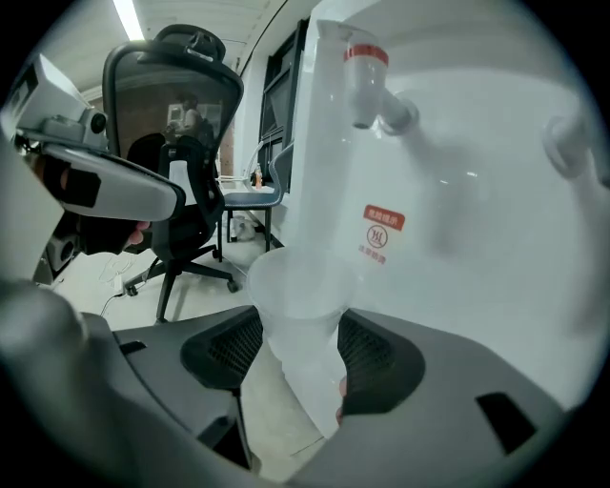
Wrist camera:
Is the surface at [293, 173] set back farther from the camera than the surface at [390, 169]? Yes or no?
=> Yes.
Range to the surface at [233, 298] in meters? Tell me briefly.
=> Close to 0.684m.
How much is the distance from the surface at [304, 141] to the surface at [380, 183] in meters? Tell me briefly.
=> About 0.078m.
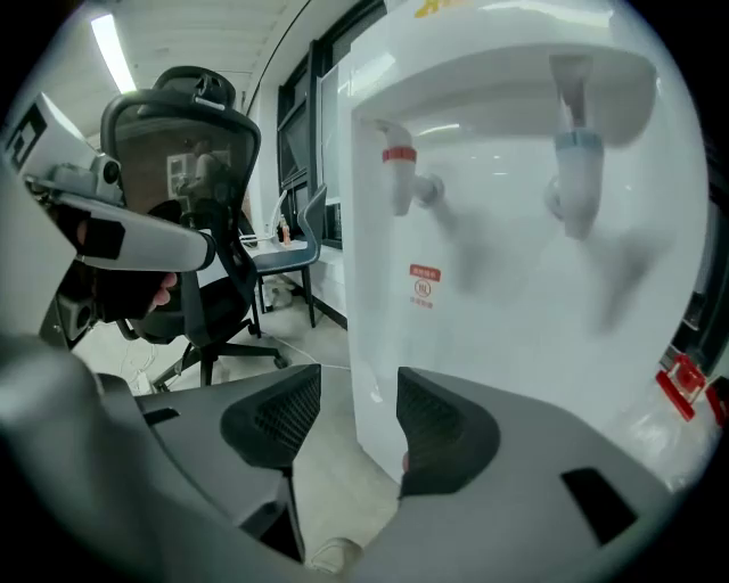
Is the surface at [267, 159] set back farther from the camera than the small red-and-white sticker at [424, 286]? Yes or no?
=> Yes.
Range to the surface at [273, 336] in meters? Tell me briefly.
=> Close to 0.948m.
How much is the distance from the dispenser at [513, 228] to the small red-and-white sticker at [424, 286] in meters? Tell me briefly.
=> About 0.096m.
